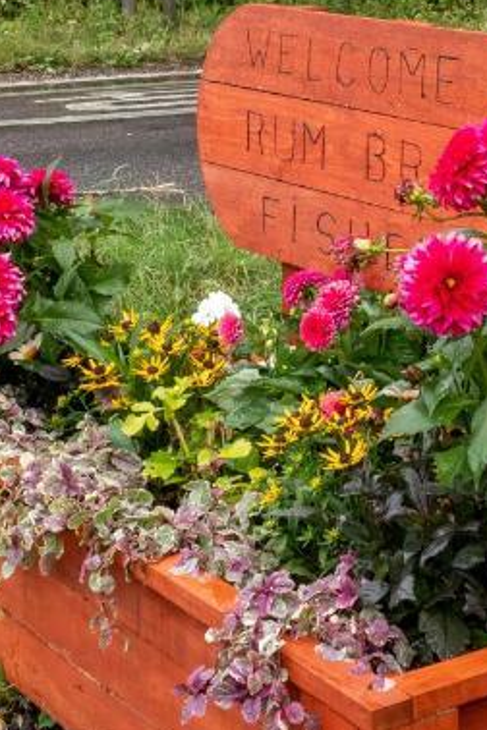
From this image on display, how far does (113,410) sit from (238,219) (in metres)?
0.64

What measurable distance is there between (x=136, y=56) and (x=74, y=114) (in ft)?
7.99

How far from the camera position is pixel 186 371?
10.0 feet

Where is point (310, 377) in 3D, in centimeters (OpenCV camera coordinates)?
(11, 2, 279)

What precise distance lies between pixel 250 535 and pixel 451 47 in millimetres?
890

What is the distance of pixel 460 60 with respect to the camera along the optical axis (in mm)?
2758

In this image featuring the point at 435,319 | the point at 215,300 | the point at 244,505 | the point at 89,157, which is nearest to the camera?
the point at 435,319

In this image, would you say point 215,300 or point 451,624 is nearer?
point 451,624

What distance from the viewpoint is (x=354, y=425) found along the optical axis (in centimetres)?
243

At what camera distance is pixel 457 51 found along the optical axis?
9.07 feet

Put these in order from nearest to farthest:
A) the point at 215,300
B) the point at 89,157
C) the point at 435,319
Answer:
the point at 435,319 → the point at 215,300 → the point at 89,157

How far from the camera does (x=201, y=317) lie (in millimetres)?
3209

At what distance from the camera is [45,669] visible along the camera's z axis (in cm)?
290

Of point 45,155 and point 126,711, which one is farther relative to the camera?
point 45,155

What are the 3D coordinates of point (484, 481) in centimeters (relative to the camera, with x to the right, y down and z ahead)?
(33, 16, 231)

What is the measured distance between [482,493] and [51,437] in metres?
0.98

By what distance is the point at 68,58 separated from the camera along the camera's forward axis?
35.7 feet

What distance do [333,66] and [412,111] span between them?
0.26 m

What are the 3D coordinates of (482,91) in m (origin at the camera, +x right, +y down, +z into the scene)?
(0.40, -0.45, 2.72)

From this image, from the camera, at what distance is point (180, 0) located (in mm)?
12933

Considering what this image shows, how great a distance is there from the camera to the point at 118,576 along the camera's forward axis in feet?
8.45

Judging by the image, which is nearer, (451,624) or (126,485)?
(451,624)

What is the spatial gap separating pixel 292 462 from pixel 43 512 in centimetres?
41
